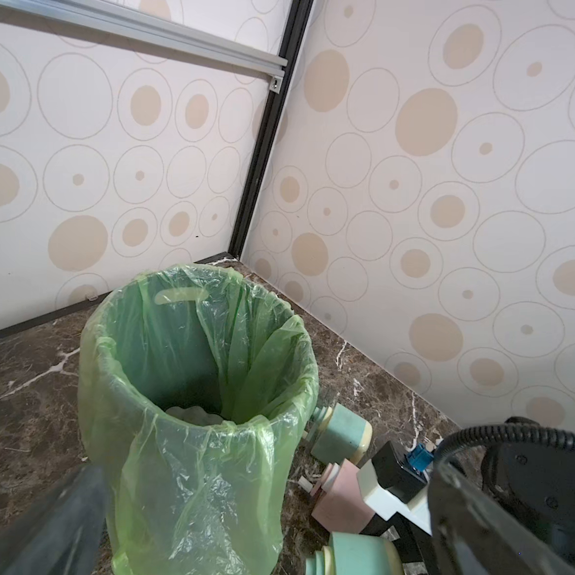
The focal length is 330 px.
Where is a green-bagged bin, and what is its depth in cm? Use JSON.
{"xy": [190, 339], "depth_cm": 40.2}
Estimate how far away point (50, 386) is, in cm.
47.7
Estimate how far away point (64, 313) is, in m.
0.587
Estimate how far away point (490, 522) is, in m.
0.070
